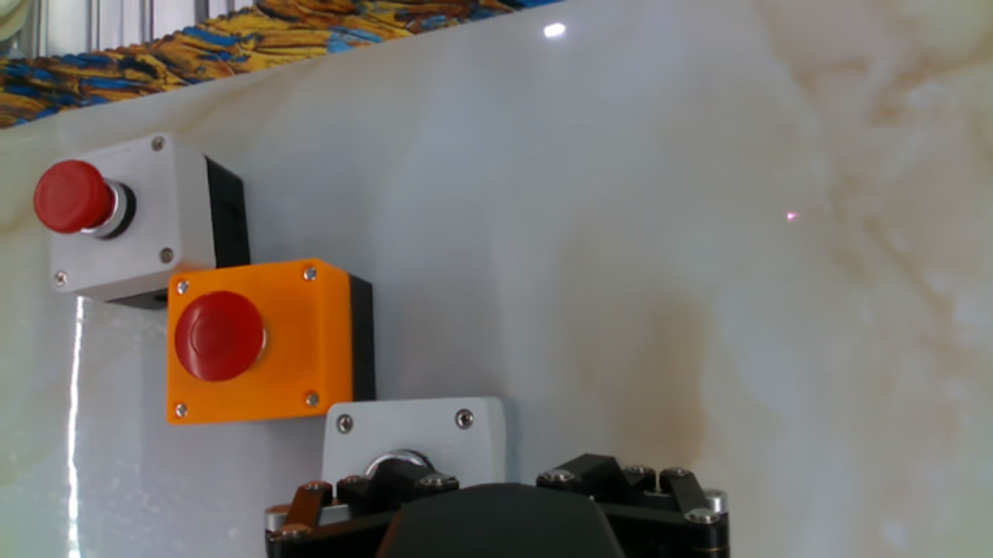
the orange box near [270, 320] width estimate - 7.2 centimeters.
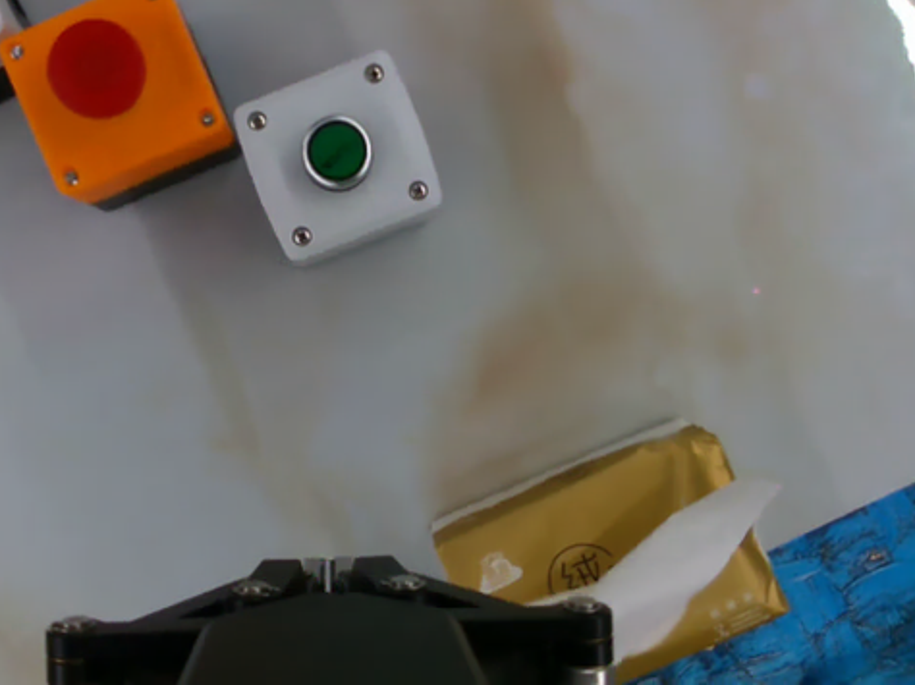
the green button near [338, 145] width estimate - 2.6 centimeters.
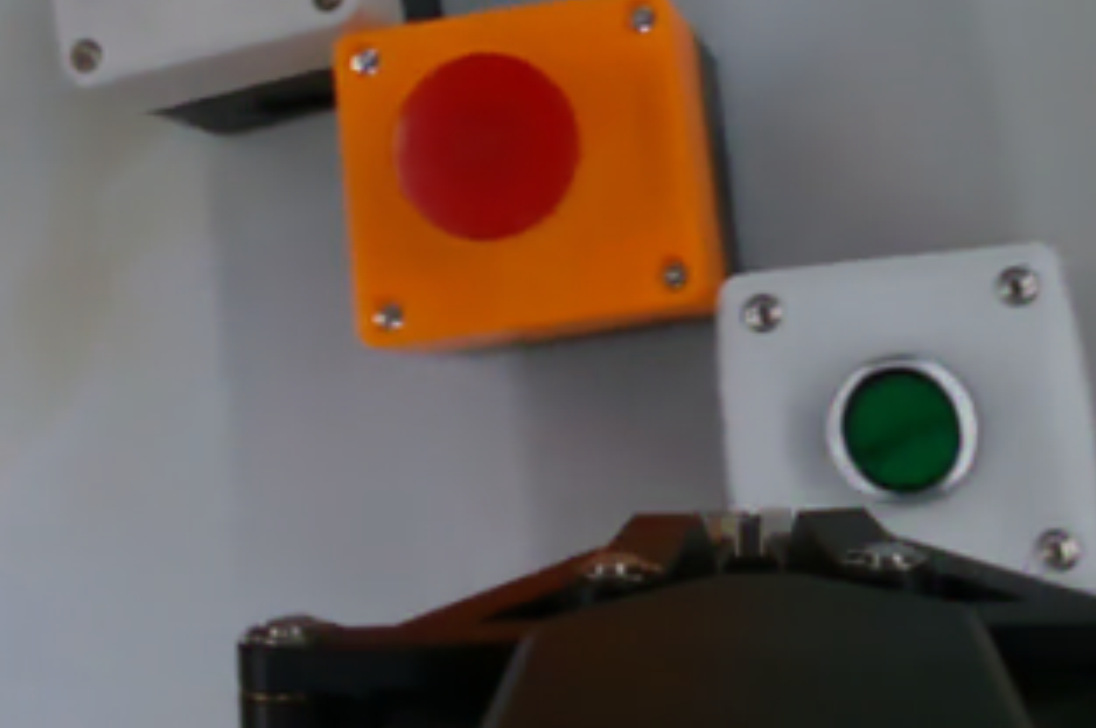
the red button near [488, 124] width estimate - 3.9 centimeters.
